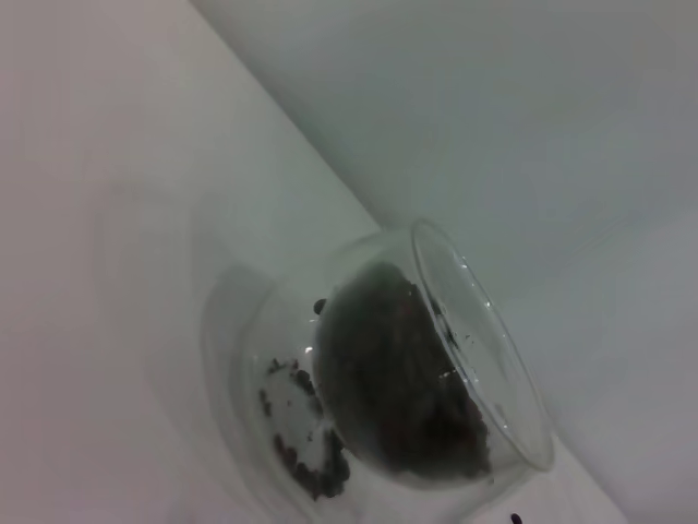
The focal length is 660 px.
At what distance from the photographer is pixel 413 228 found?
20.15 inches

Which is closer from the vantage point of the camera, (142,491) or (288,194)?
(142,491)

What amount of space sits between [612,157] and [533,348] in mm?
211

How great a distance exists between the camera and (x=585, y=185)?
502 millimetres

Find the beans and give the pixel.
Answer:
(393, 382)

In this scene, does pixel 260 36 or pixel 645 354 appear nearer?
pixel 260 36

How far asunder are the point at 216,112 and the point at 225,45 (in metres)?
0.078

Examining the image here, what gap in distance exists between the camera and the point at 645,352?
64.3 centimetres

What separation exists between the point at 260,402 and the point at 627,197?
0.391 metres

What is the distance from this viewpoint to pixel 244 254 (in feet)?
0.901

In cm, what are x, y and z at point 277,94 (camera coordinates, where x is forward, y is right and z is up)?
(42.6, -4.1, 10.9)

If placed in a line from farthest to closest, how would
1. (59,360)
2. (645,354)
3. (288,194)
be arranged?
(645,354), (288,194), (59,360)

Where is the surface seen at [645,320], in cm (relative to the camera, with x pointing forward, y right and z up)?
(61.3, 27.7, -5.1)

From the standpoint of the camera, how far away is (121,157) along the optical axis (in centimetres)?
23.2

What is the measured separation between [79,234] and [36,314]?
0.117 feet

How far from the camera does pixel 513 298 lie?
57.9 cm

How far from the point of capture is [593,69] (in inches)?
17.16

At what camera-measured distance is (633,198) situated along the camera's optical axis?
51.5 cm
